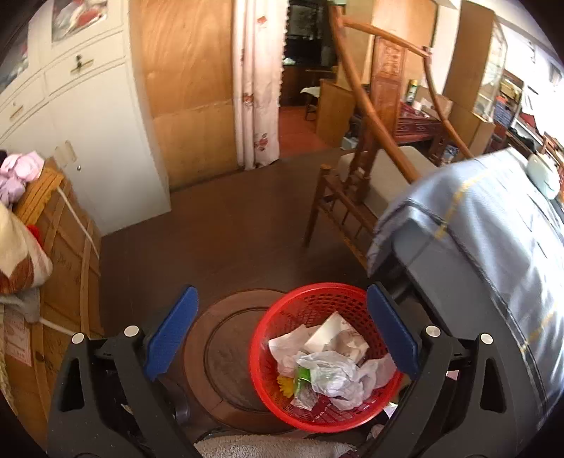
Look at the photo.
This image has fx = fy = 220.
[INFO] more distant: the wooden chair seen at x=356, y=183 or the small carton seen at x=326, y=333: wooden chair
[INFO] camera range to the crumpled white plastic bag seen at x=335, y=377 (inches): 9.3
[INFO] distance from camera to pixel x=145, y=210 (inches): 40.2
